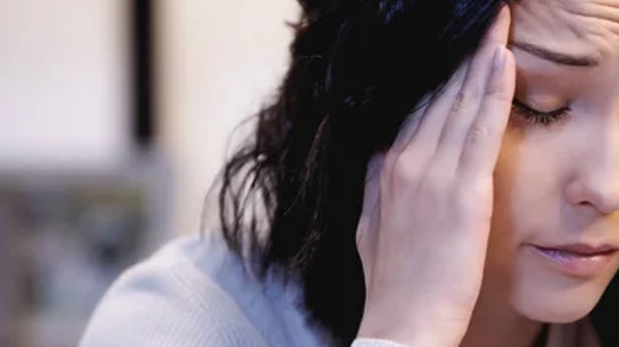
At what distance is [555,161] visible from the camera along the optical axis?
112 centimetres

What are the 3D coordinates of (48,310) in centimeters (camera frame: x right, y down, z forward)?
(-50, 27, 272)

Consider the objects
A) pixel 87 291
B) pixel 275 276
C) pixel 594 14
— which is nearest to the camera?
pixel 594 14

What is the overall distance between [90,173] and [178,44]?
13.0 inches

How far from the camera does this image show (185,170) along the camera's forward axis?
2.91 metres

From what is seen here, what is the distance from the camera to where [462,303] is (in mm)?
1136

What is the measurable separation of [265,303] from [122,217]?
57.6 inches

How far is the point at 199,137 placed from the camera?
9.58 feet

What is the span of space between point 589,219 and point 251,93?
180 centimetres

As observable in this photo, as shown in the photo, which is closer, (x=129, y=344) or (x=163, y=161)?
(x=129, y=344)

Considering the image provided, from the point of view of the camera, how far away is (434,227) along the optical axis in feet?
3.74

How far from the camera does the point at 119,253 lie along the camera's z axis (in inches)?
109

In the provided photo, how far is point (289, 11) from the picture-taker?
289 centimetres

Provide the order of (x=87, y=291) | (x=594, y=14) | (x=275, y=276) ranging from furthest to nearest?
(x=87, y=291) > (x=275, y=276) > (x=594, y=14)

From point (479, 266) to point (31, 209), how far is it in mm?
1740

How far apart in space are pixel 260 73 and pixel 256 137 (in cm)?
151

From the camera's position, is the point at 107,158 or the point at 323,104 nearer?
the point at 323,104

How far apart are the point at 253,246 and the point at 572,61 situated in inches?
16.0

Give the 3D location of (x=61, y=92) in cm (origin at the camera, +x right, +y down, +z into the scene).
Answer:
(-51, -17, 288)

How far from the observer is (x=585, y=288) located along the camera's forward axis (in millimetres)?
1160

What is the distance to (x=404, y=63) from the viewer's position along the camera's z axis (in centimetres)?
115

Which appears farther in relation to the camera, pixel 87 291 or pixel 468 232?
pixel 87 291

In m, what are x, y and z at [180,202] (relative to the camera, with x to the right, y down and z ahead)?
(-0.26, 0.06, 2.85)
